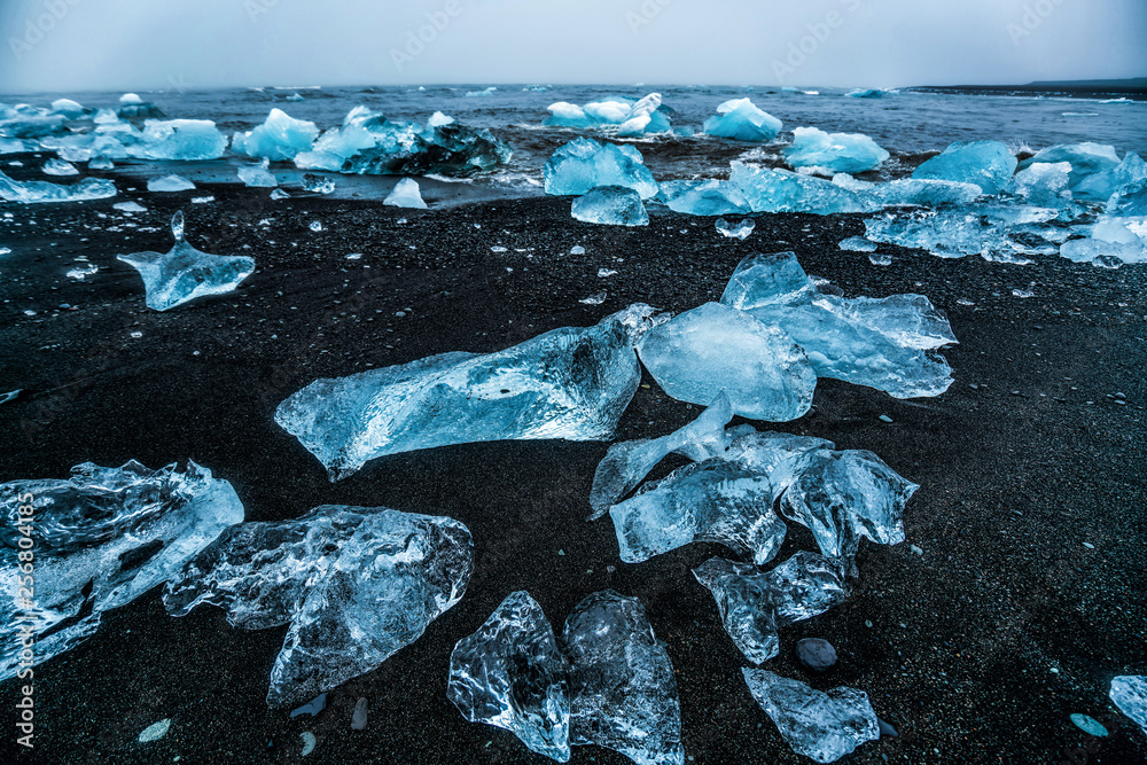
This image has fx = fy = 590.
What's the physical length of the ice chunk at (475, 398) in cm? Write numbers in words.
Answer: Seventy-seven centimetres
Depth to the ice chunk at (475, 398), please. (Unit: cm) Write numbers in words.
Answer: One hundred twenty-four centimetres
